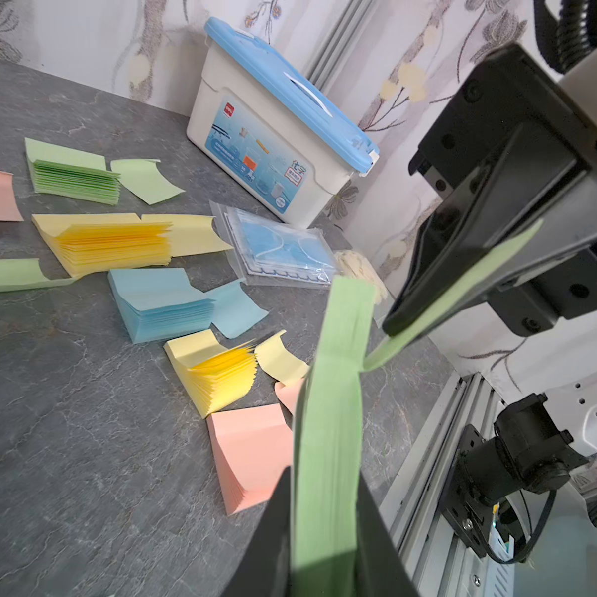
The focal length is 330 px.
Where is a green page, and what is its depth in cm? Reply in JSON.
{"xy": [320, 577], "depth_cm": 6.4}
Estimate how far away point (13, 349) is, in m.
0.241
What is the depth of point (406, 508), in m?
0.373
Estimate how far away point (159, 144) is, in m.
0.545
